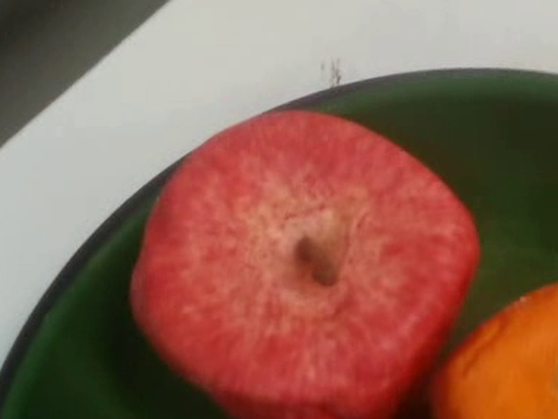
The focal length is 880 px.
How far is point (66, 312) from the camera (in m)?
0.20
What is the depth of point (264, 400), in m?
0.17
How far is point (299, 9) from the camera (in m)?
0.28
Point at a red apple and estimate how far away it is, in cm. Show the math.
Location: (300, 277)
Endpoints: (168, 185), (430, 359)
Size in the image = sqrt((430 - 168)^2 + (359 - 185)^2) = 315 px
Physical size ≈ 6.6 cm
Depth = focal length * physical size / size in the image = 880 * 6.6 / 315 = 18.4 cm
